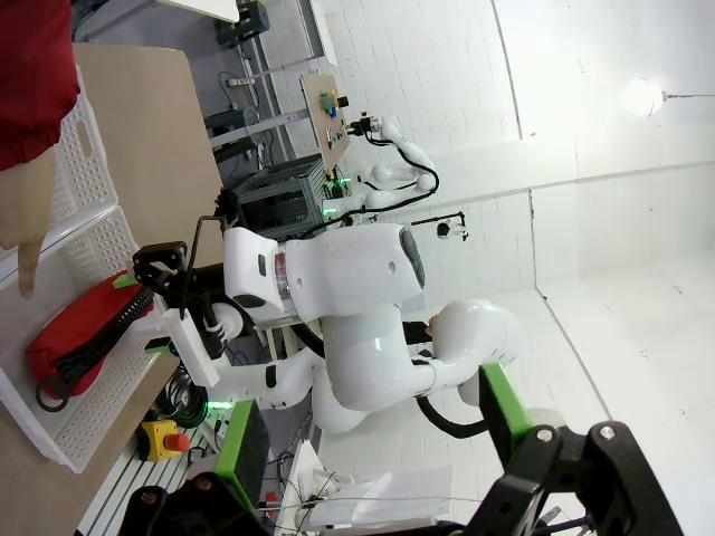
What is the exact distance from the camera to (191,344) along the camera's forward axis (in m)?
0.32

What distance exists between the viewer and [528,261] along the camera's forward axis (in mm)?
4122

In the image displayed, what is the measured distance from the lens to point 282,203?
269.9 centimetres

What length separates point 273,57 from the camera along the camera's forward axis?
364.5 centimetres

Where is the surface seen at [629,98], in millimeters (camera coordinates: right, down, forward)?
(2581, -1667, 3006)

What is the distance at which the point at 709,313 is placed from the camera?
8.969 ft

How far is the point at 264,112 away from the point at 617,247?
4063 millimetres

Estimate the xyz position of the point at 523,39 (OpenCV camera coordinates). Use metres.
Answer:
(1.558, -2.216, 3.180)

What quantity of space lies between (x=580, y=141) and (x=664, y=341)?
2.10 metres

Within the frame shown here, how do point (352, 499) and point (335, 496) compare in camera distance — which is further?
point (335, 496)

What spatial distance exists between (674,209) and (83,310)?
5123 mm

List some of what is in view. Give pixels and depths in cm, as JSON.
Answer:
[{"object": "white painted brick wall", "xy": [447, 91], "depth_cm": 350.8}, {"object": "bright round lamp", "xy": [642, 99], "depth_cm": 267.1}]

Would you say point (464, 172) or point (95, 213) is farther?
point (464, 172)

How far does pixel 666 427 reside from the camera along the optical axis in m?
1.98

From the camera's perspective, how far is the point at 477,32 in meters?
3.23

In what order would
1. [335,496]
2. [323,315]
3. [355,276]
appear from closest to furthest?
[355,276], [323,315], [335,496]

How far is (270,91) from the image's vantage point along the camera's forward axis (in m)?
3.75

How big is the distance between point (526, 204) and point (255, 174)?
2.66 metres
